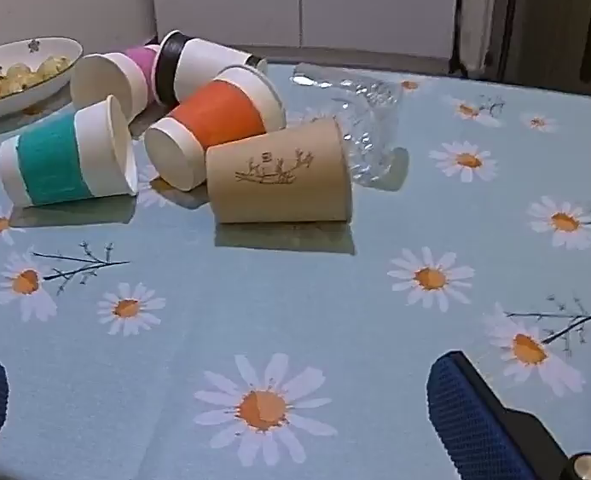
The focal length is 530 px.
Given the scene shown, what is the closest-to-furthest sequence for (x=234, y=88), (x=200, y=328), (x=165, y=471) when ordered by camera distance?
(x=165, y=471), (x=200, y=328), (x=234, y=88)

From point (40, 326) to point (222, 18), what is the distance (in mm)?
1560

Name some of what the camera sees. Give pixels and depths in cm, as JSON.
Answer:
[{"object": "blue daisy cloth", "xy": [306, 298], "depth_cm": 30.2}, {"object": "black-banded cup", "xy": [199, 66], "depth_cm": 44.4}, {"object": "orange-banded cup", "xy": [217, 128], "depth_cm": 36.1}, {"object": "pink-banded cup", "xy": [118, 78], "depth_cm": 42.0}, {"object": "teal-banded cup", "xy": [72, 155], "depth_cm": 32.9}, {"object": "brown kraft cup", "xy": [278, 172], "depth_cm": 31.4}]

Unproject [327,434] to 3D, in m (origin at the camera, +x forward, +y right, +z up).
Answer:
(0.234, 0.017, -0.091)

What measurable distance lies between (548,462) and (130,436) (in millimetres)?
200

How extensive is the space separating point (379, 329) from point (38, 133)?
264mm

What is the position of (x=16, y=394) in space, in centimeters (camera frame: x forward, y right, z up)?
(23.8, -14.3, -8.3)

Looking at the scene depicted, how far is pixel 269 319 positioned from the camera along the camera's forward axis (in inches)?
11.38

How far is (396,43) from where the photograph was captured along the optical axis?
1.600 metres

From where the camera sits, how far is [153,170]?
404 mm

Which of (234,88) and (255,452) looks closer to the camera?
(255,452)

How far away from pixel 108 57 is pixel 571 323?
0.410 m

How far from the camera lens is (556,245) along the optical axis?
1.115 ft

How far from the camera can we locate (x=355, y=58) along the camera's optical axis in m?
1.654

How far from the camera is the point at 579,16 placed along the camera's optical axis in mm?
982

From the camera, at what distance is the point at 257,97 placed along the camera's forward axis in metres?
0.379

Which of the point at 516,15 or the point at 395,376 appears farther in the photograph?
the point at 516,15

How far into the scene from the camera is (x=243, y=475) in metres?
0.216
